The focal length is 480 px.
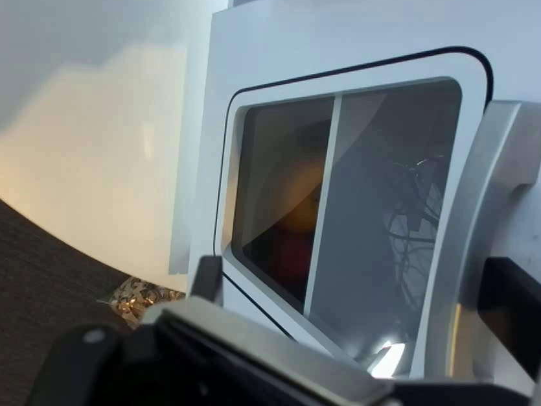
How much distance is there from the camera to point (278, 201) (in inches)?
12.82

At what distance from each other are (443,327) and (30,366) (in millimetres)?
1223

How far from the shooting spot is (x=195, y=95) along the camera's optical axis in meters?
0.44

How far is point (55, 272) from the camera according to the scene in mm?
1132

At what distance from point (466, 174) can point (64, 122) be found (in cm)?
32.8

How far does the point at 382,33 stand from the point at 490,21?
5.4 centimetres

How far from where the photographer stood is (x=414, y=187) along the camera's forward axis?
22.7cm

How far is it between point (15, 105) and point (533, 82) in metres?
0.35

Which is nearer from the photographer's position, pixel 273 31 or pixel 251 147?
pixel 273 31

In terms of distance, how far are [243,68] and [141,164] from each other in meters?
0.15

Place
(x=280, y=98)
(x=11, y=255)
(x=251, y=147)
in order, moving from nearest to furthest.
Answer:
(x=280, y=98) < (x=251, y=147) < (x=11, y=255)

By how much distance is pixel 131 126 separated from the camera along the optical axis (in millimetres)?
415

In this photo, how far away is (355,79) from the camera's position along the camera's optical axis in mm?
242

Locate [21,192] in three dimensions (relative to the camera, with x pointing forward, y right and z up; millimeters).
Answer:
(381, -202, 8)

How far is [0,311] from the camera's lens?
1.08 metres

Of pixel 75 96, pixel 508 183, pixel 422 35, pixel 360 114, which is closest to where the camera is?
pixel 508 183

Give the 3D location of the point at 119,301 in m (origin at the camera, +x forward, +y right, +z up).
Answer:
(1.192, -0.382, -0.250)

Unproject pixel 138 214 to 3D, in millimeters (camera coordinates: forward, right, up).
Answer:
(436, -122, -11)

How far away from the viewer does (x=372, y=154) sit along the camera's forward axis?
0.818 feet

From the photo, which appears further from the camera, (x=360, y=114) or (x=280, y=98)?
(x=280, y=98)

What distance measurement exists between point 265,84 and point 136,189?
18.0 centimetres

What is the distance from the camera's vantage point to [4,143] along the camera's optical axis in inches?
14.45

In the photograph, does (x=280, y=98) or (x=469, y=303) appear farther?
(x=280, y=98)
